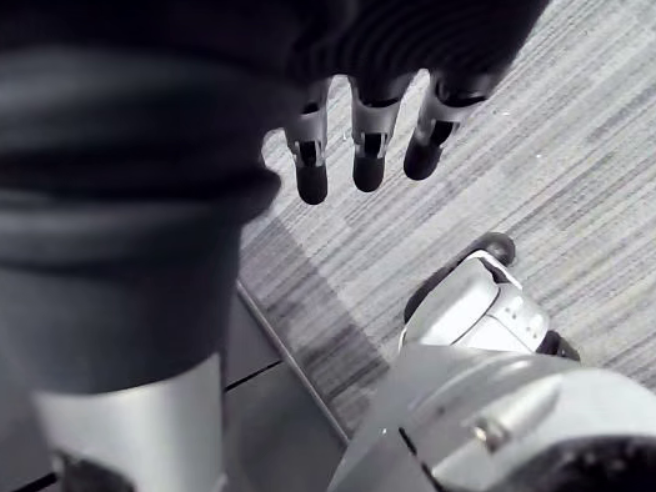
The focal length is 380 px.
how about the spot at column 83, row 485, is it farther than 4cm from the camera
A. Yes B. No
-> A
how about the spot at column 511, row 207, is it farther than 100cm from the camera
A. No B. Yes
-> A
how about the spot at column 201, row 412, is it farther than 5.3cm from the camera
A. No B. Yes
-> B
how about the spot at column 381, row 483, is it farther than 6cm from the camera
A. No B. Yes
-> B
how about the spot at column 46, row 417, is it farther than 4cm from the camera
A. No B. Yes
-> B
